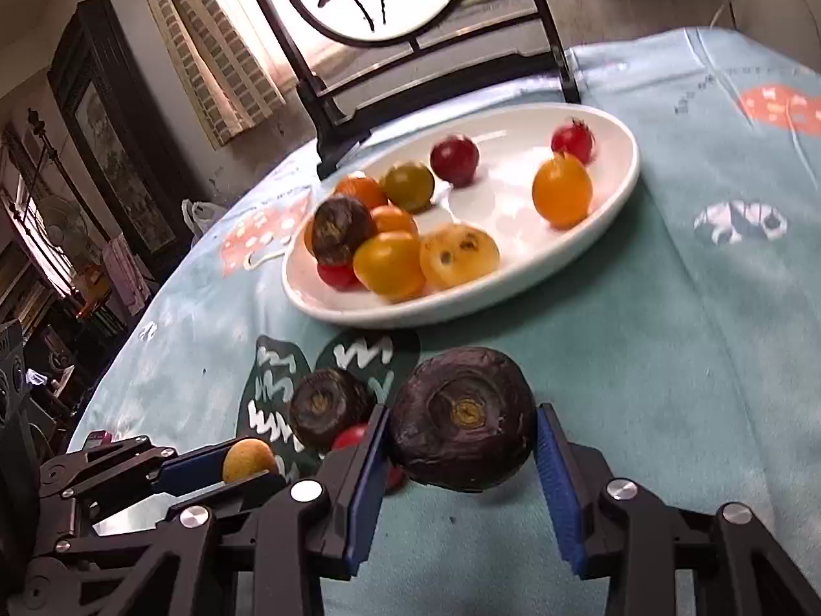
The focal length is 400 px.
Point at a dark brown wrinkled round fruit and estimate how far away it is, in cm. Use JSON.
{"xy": [462, 422], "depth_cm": 11.0}
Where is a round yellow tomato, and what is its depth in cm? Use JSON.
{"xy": [562, 188], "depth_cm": 20.0}
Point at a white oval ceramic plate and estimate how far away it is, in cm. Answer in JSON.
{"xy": [512, 138], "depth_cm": 31.5}
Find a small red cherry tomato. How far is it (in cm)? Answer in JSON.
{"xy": [573, 138], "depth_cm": 24.8}
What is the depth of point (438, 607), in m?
0.109
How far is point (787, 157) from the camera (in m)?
0.176
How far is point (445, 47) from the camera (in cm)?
41.9
